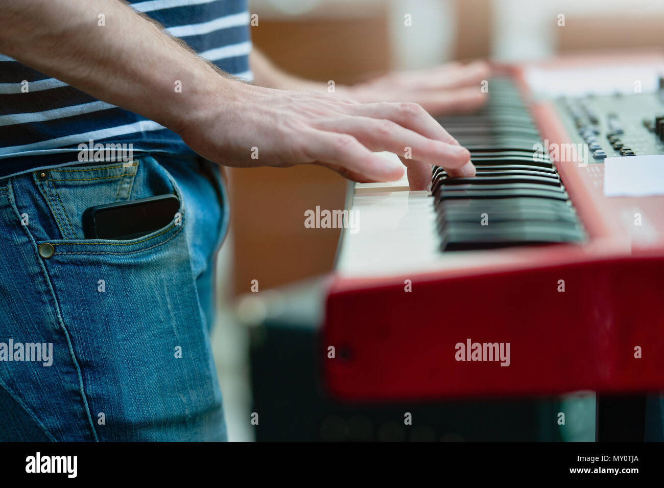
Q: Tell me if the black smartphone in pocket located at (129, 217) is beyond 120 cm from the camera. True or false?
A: False
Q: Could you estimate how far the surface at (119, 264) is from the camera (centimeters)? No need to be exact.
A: Approx. 67 cm
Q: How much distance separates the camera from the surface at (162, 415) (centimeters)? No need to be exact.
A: Approx. 70 cm
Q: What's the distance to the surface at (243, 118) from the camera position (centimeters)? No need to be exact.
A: Approx. 63 cm
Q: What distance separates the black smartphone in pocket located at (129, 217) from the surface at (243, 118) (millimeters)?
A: Approx. 124 mm
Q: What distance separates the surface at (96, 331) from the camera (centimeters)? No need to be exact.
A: Approx. 67 cm
